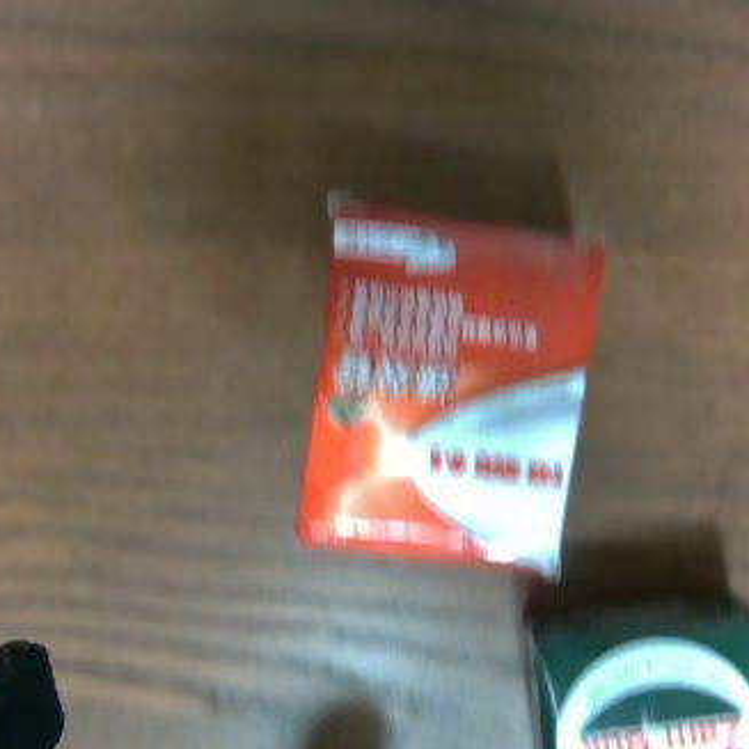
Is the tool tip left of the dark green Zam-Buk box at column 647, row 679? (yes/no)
Yes.

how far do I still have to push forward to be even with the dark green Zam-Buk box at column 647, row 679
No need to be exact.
8 centimetres more.

